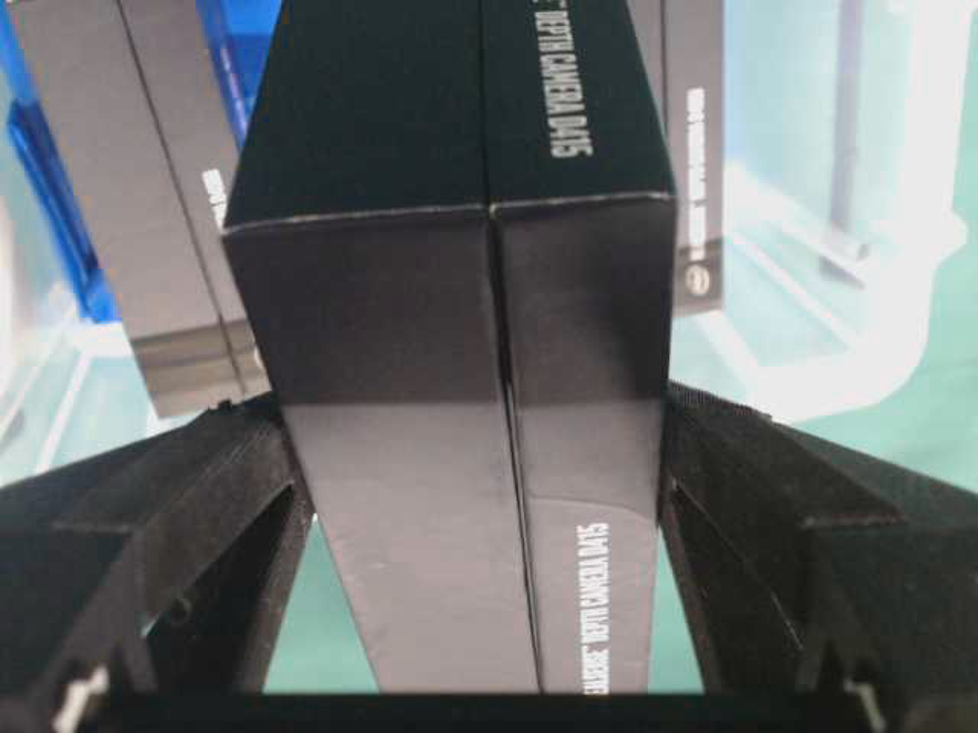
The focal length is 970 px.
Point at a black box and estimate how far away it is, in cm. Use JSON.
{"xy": [582, 194], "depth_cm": 11.5}
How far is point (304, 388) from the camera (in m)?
0.135
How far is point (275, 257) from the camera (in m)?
0.119
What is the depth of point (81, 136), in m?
0.296
